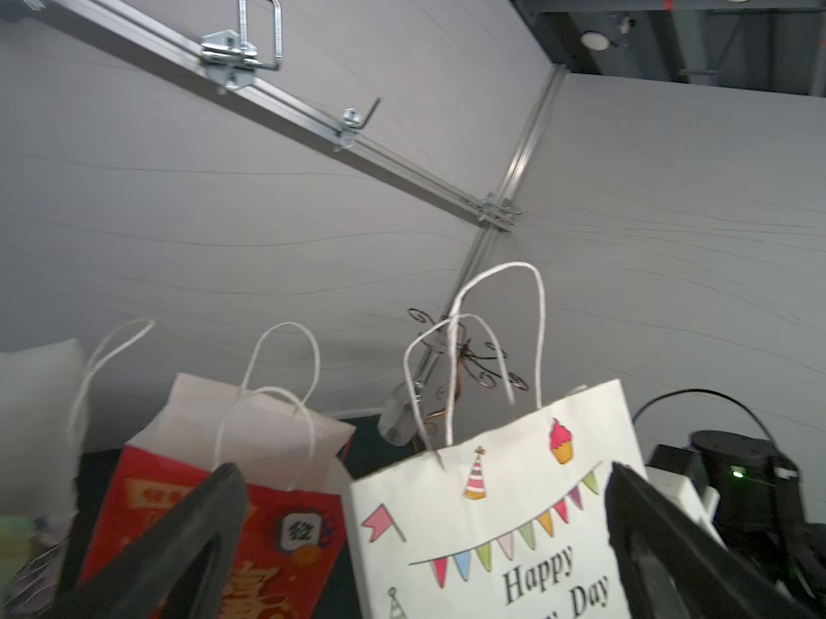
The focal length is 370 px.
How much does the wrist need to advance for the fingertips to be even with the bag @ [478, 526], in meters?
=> 0.046 meters
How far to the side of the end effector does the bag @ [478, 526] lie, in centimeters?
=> 2.7 centimeters right
